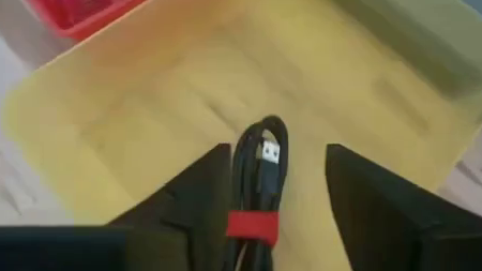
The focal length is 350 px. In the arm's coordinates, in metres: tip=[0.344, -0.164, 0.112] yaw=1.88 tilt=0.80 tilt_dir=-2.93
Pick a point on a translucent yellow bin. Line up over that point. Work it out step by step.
Translucent yellow bin: at (406, 41)
Spot straight below the gripper: (248, 202)
Gap right in the picture ≈ 0.125 m
Gap up in the picture ≈ 0.124 m
Picture right, in the arm's axes = (cos(yaw), sin(yaw)) = (cos(1.88), sin(1.88)) = (-0.304, 0.953)
Picture up, in the arm's axes = (-sin(yaw), cos(yaw)) = (-0.953, -0.304)
Move = gap right · picture right + gap up · picture up = 0.125 · (-0.304, 0.953) + 0.124 · (-0.953, -0.304) = (-0.156, 0.081) m
Target = tip + move = (0.344, -0.164) + (-0.156, 0.081) = (0.188, -0.083) m
Distance to move = √((-0.156)² + 0.081²) = 0.176 m
Lined up to begin with (within 0.02 m)? 0.176 ≥ 0.02, so no
